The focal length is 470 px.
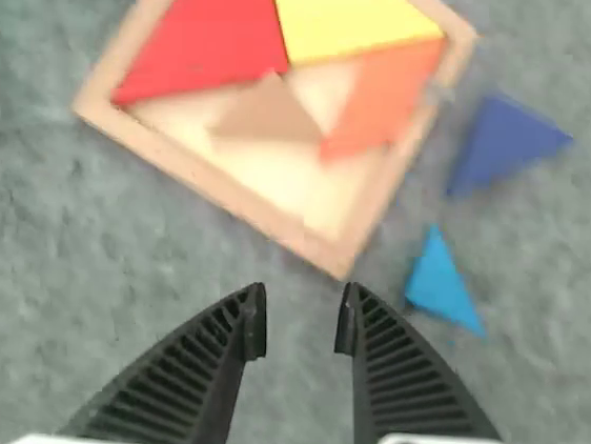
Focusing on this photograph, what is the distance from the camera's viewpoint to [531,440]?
228 millimetres

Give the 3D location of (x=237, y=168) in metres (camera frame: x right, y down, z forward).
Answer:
(-0.025, -0.022, 0.200)

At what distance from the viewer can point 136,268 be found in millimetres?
191

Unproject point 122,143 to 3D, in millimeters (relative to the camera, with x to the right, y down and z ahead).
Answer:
(-67, -30, 185)

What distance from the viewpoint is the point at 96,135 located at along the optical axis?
0.619 ft

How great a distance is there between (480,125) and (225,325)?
16.2cm

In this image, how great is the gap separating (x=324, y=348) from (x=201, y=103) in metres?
0.117

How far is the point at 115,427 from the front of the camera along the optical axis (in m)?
0.081

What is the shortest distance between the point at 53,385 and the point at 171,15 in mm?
152

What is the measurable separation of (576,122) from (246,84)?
165 millimetres

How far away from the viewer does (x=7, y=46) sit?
0.179m

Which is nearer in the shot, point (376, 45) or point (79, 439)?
point (79, 439)

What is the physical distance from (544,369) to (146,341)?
186 millimetres

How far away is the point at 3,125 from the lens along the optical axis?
0.180m

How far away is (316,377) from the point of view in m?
0.206

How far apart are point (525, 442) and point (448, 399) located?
0.175 m

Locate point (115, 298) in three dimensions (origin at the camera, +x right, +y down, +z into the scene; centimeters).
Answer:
(-7.2, 3.0, 19.0)

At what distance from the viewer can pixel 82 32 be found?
7.30 inches

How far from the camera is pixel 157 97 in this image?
7.57 inches
